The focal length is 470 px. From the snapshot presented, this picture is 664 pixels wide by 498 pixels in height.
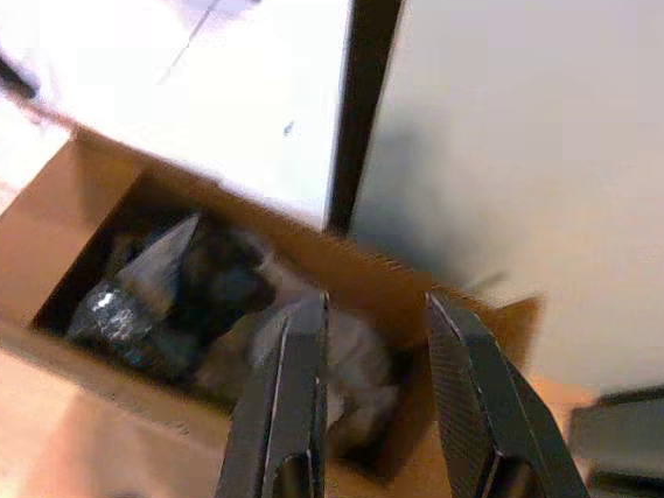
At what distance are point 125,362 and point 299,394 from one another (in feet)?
1.20

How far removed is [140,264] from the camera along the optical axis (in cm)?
47.3

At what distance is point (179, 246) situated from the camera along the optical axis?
1.569 ft

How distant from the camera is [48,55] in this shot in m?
0.87

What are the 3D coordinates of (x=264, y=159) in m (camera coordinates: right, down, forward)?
(-0.116, -0.154, 0.817)

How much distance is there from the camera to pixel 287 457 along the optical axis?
66mm

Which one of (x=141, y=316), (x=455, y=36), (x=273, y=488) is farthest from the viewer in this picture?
(x=141, y=316)

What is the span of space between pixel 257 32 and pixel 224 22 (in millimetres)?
67

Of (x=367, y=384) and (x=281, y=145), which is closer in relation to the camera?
(x=367, y=384)

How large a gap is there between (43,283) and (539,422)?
429mm

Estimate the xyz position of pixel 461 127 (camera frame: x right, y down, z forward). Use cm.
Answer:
(7.7, -7.2, 27.9)

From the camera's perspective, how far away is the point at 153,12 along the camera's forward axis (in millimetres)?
920

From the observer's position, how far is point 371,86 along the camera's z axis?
0.895ft

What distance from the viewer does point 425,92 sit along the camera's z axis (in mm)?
263

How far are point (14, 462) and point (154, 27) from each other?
0.76 m

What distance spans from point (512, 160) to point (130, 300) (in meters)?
0.31

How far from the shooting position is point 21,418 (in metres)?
0.65

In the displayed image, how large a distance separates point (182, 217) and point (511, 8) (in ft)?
1.23

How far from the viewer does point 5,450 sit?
64.0 centimetres

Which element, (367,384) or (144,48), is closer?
(367,384)

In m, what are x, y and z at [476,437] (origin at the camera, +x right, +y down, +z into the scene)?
(0.023, 0.030, 0.075)

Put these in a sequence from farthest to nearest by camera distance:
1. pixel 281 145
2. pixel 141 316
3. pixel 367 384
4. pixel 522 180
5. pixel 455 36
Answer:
pixel 281 145
pixel 367 384
pixel 141 316
pixel 522 180
pixel 455 36
